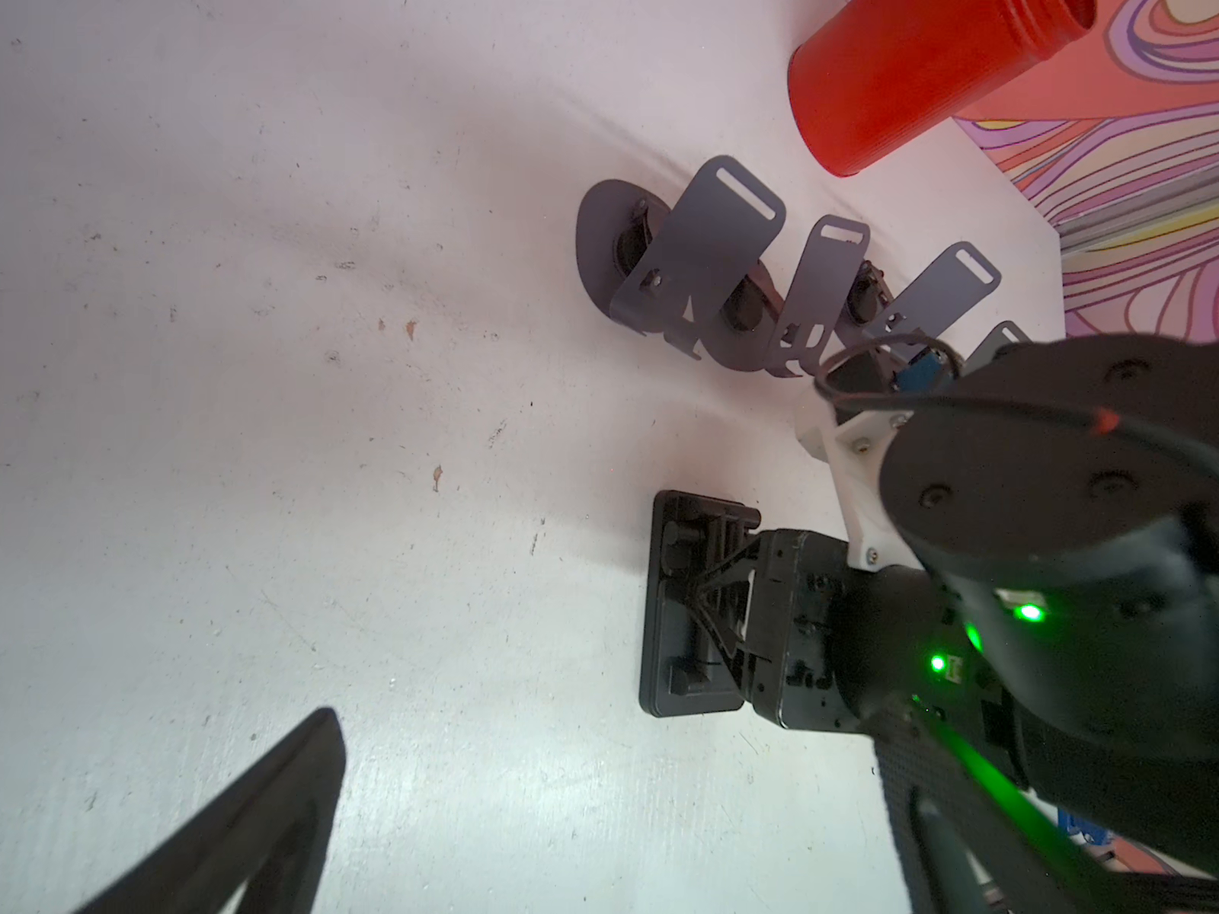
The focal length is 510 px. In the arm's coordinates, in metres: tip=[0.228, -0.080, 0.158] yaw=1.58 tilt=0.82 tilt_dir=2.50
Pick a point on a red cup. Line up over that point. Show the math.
Red cup: at (901, 62)
Going straight down, the gripper lands at: (405, 624)
Error right in the image ≈ 0.288 m
Error up in the image ≈ 0.328 m
Image right, in the arm's axes = (cos(yaw), sin(yaw)) = (cos(1.58), sin(1.58)) = (-0.009, 1.000)
Image up, in the arm's axes = (-sin(yaw), cos(yaw)) = (-1.000, -0.009)
Move = error right × image right + error up × image up = 0.288 × (-0.009, 1.000) + 0.328 × (-1.000, -0.009) = (-0.331, 0.285) m
New position = tip + move = (0.228, -0.080) + (-0.331, 0.285) = (-0.103, 0.205) m
Length of the move = √((-0.331)² + 0.285²) = 0.437 m
Lined up before moving (within 0.02 m)? 0.437 ≥ 0.02, so no
